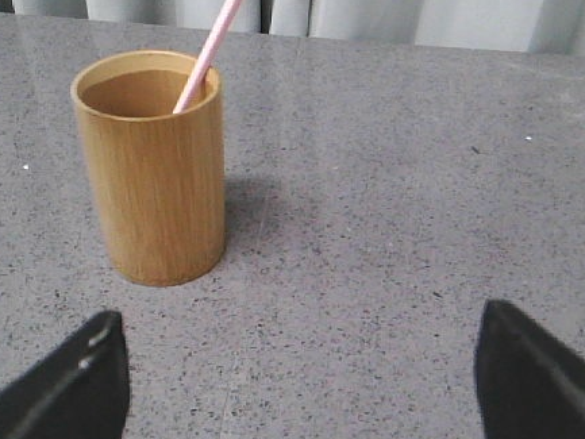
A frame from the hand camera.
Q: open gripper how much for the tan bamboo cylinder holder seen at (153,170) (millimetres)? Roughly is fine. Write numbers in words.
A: Seventy-seven millimetres.
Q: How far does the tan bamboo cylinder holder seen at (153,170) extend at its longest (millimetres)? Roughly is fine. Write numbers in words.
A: One hundred forty-six millimetres.
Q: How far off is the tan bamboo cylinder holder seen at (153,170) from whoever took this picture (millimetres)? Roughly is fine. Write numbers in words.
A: Three hundred sixty-six millimetres.
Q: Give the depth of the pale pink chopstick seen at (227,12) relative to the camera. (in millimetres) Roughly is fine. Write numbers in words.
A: Three hundred eighty-four millimetres.
